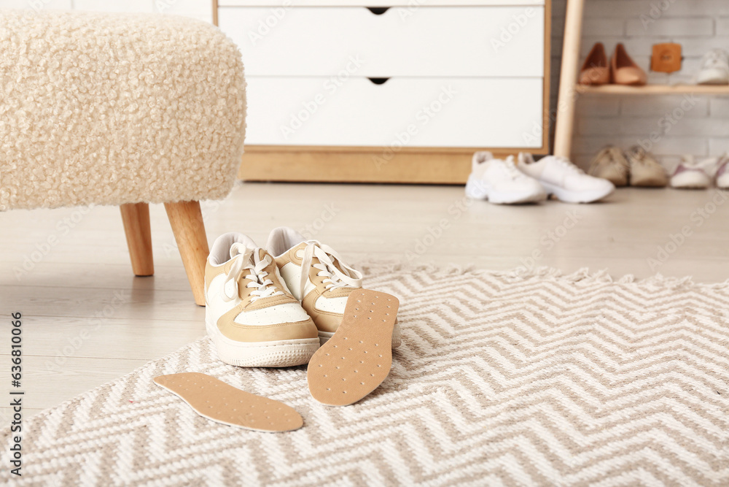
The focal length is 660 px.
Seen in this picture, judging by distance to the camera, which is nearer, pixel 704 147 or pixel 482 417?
pixel 482 417

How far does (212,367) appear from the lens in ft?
2.41

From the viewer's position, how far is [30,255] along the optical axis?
125 centimetres

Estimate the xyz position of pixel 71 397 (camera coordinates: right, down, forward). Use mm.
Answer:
(-294, 154, 663)

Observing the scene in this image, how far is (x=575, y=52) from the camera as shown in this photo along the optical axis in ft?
6.58

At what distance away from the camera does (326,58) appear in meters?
2.08

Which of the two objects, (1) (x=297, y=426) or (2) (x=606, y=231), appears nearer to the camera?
(1) (x=297, y=426)

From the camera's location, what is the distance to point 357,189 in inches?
82.6

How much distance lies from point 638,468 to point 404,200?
142 centimetres

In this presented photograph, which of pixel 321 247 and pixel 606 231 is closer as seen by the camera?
pixel 321 247

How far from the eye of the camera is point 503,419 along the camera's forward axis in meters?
0.61

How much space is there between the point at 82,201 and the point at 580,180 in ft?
4.65

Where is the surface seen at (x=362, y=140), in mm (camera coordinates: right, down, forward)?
(-6, -331, 2125)

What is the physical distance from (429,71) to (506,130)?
0.30 meters

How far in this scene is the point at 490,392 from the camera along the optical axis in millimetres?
670

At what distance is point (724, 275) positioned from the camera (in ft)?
3.67

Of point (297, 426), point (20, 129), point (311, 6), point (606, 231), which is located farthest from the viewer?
point (311, 6)

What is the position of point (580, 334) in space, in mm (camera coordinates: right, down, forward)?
(274, 116, 837)

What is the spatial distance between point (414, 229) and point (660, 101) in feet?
4.32

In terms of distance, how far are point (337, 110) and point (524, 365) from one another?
58.9 inches

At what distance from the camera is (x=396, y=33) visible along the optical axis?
2037mm

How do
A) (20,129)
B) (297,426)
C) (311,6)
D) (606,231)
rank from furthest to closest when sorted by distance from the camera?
(311,6) > (606,231) > (20,129) > (297,426)

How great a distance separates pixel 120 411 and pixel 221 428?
0.35 ft
